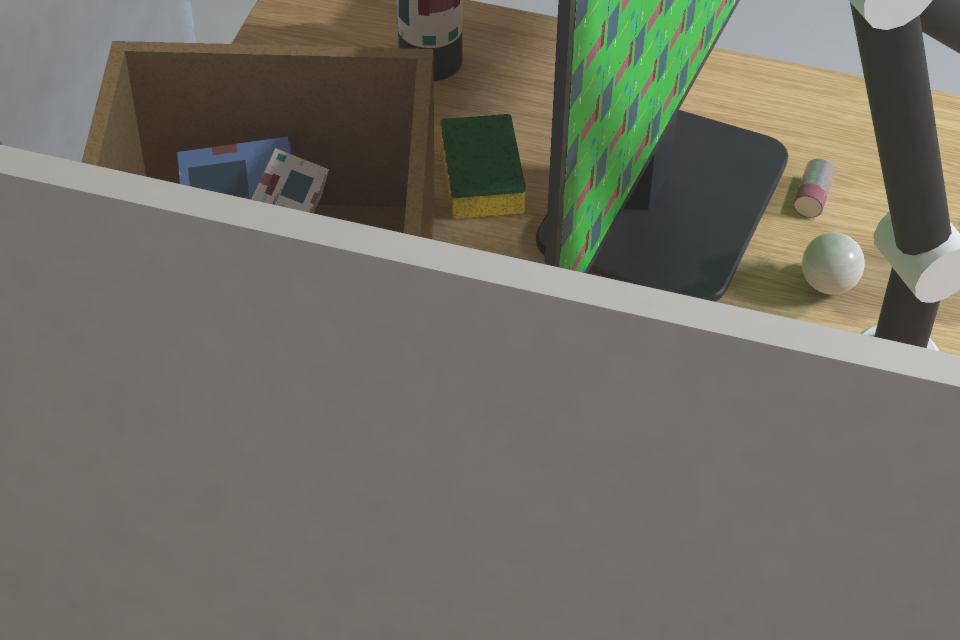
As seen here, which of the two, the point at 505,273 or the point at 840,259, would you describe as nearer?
the point at 505,273

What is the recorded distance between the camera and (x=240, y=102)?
1.515 meters

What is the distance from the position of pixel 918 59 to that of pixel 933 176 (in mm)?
121

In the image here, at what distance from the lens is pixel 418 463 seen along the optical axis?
1.047 metres

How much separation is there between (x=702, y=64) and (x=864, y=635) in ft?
2.150

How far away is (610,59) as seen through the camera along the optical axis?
1260 mm

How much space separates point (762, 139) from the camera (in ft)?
5.423

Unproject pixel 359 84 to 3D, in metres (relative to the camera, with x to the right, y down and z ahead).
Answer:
(-0.098, -0.192, 1.498)

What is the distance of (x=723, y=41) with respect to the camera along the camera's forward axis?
302.5cm

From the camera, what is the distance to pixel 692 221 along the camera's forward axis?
1.582m

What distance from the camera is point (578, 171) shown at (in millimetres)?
1274

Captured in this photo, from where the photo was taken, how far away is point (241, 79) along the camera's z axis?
1497 millimetres

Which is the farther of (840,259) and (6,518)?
(840,259)

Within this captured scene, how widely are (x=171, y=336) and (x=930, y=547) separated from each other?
0.429 m

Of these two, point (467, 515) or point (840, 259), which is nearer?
point (467, 515)

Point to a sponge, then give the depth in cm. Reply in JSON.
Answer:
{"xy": [482, 166], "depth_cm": 159.4}

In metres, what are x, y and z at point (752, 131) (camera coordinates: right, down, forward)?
(0.246, -0.170, 1.660)

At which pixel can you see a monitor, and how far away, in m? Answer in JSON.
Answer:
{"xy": [631, 128], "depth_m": 1.385}

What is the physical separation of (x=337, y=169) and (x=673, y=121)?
0.952 ft
